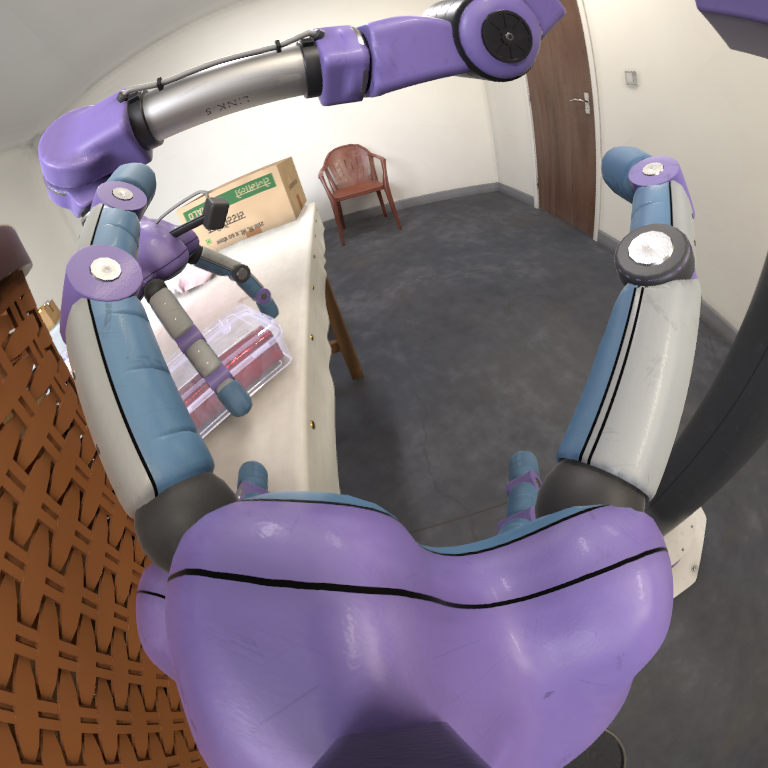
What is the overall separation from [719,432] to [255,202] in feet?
3.837

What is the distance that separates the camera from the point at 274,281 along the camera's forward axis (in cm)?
54.8

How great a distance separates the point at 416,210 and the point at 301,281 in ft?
9.710

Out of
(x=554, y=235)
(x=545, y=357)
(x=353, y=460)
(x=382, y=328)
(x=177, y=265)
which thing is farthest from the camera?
(x=554, y=235)

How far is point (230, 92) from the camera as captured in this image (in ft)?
0.569

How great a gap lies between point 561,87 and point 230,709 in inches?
110.41

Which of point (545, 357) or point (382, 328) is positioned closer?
point (545, 357)

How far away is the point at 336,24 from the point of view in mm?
1683

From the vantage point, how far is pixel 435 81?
2.208 meters

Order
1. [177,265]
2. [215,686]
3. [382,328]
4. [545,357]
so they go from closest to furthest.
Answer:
[215,686]
[177,265]
[545,357]
[382,328]

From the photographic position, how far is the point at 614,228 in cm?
167.1

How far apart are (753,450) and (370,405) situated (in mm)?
1221

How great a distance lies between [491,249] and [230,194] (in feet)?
5.840

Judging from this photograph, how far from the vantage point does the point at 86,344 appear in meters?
0.048

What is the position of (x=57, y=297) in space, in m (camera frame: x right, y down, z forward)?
(-3.347, -0.887, 2.137)

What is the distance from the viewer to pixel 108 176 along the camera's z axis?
0.596 ft

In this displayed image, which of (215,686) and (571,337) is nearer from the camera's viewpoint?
(215,686)

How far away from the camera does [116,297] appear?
2.22 inches

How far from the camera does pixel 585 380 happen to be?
114.2cm

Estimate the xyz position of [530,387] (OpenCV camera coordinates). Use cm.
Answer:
(56.3, 1.3, 119.1)

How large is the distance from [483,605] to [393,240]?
2735 mm

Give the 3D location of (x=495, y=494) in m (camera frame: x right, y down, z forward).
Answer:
(0.342, 0.339, 0.941)
